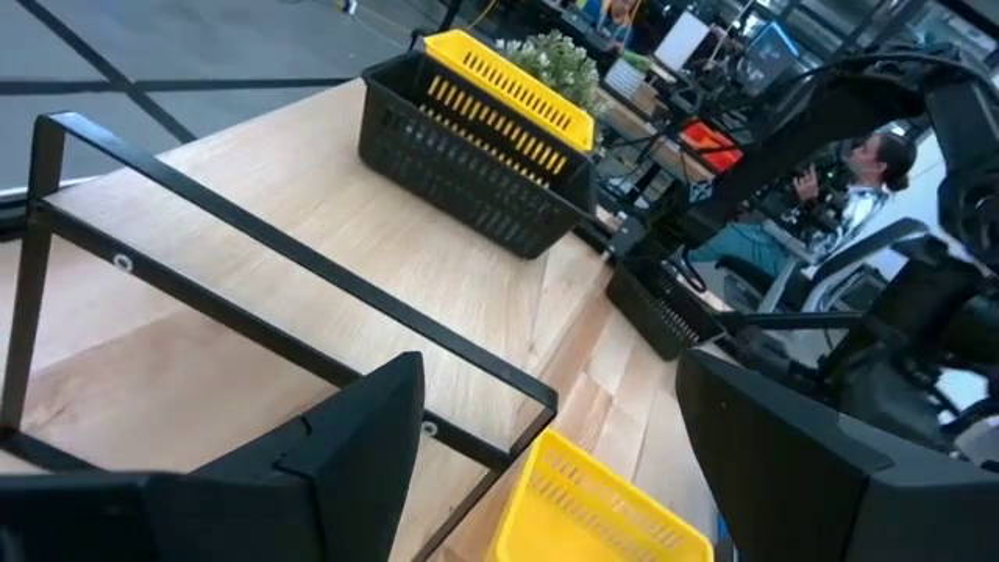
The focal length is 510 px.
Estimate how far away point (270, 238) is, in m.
0.17
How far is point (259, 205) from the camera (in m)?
0.24
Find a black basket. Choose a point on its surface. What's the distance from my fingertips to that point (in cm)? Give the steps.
Where the fingertips would meet: at (551, 374), depth ≈ 11.0 cm
Black basket: at (448, 142), depth ≈ 29.7 cm
Ahead = object depth - fingertip depth = 29.7 - 11.0 = 18.7 cm
Right of the fingertips ≈ -4.3 cm
Down from the fingertips ≈ -10.3 cm
Distance = √(ahead² + right² + down²) = √(18.7² + (-4.3)² + (-10.3)²) = 21.8 cm
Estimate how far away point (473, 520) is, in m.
0.35
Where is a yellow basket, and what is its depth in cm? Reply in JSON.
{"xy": [581, 517], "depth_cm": 38.0}
